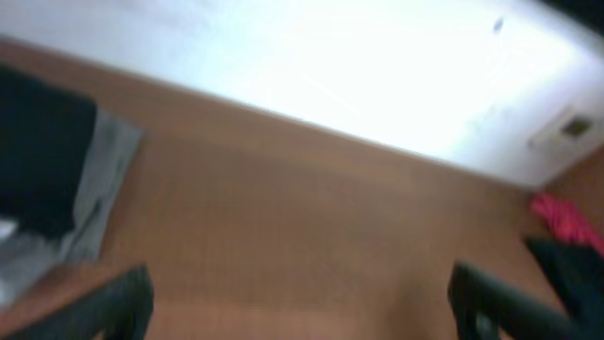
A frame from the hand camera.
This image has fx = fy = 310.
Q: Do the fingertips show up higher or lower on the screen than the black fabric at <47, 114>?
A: In the image, the fingertips appear lower than the black fabric at <47, 114>.
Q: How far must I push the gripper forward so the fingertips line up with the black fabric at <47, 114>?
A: About 24.7 centimeters, forward only.
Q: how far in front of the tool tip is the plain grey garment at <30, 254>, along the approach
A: Something like 14.1 centimeters.
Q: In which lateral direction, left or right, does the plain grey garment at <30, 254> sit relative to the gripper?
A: I'm going with left.
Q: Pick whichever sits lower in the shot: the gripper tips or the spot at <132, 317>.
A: In the shot, the spot at <132, 317> appears lower than the gripper tips.
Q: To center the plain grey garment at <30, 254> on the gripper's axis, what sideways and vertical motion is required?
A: You'd move 24.6 centimeters left and 11.7 centimeters down.
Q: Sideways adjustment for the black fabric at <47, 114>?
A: Roughly 27.4 centimeters left.
